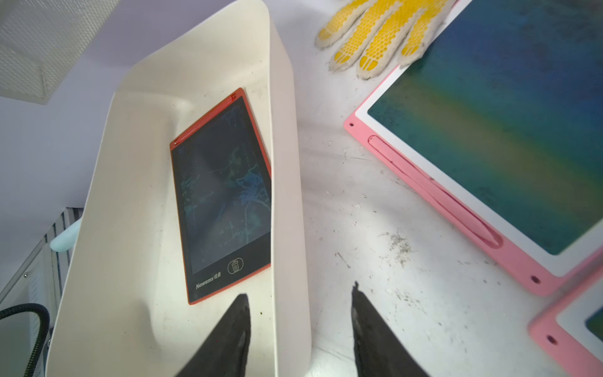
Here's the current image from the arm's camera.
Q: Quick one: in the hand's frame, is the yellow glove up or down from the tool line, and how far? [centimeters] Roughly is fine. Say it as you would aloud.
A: Thirteen centimetres up.
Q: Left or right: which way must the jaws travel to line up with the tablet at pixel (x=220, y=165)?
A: Left.
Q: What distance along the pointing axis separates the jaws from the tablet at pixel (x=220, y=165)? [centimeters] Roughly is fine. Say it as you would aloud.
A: Eighteen centimetres.
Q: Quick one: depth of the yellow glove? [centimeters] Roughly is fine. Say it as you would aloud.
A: Twenty-two centimetres.
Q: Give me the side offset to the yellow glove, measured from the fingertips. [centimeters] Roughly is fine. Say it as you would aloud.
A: Ten centimetres right.
